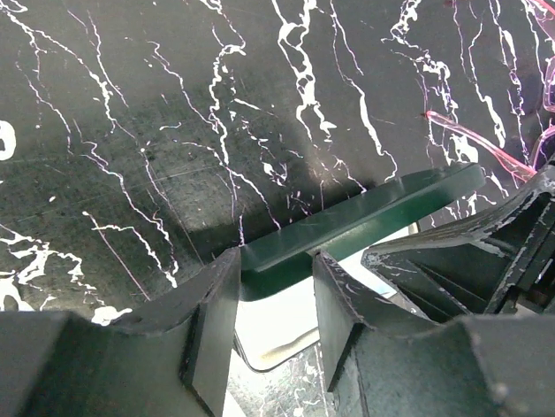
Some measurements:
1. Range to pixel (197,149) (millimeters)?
217 mm
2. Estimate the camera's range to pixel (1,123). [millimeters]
178 mm
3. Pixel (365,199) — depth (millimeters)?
221 mm
